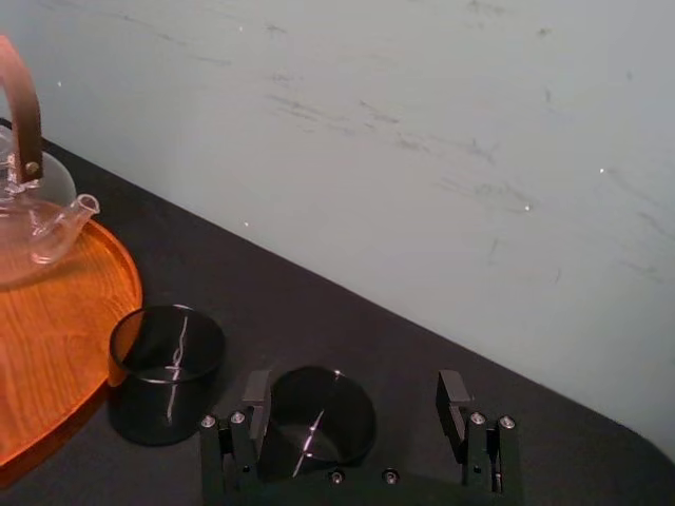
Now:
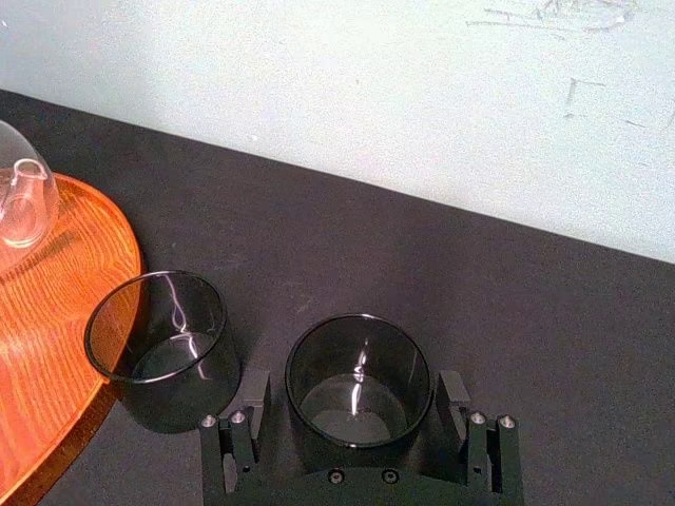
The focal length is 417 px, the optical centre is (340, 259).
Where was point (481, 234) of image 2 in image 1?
[416, 338]
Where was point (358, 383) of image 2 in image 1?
[309, 433]
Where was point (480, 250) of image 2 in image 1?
[414, 350]
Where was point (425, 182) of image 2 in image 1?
[379, 290]
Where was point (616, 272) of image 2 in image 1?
[513, 387]
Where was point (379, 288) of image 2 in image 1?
[332, 362]
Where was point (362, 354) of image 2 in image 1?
[321, 407]
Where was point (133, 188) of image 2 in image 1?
[135, 239]
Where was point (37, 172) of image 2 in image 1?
[93, 206]
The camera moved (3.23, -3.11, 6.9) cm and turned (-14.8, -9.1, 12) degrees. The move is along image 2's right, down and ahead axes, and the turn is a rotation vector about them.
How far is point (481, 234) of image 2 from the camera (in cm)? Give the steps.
In image 1: (416, 338)
Lens distortion: small
With the camera's turn undone = (416, 338) rotated by (14.8, 9.1, -12) degrees = (490, 206)
Parallax in y = 206 - 234 = -28 px
Pixels from centre = 206 - 259 = -53 px
Depth = (focal length × move down - pixels from centre × move ahead) / parallax = (417 × (-3.11) - (-53) × 6.9) / (-28) = (-1296.87 - (-365.7)) / (-28) = -931.17 / (-28) = 33.3 cm
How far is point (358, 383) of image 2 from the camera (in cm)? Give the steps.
In image 1: (309, 433)
Lens distortion: small
With the camera's turn undone = (309, 433) rotated by (14.8, 9.1, -12) degrees = (399, 313)
Parallax in y = 313 - 383 = -70 px
Pixels from centre = 313 - 259 = 54 px
Depth = (focal length × move down - pixels from centre × move ahead) / parallax = (417 × (-3.11) - 54 × 6.9) / (-70) = (-1296.87 - 372.6) / (-70) = -1669.47 / (-70) = 23.8 cm
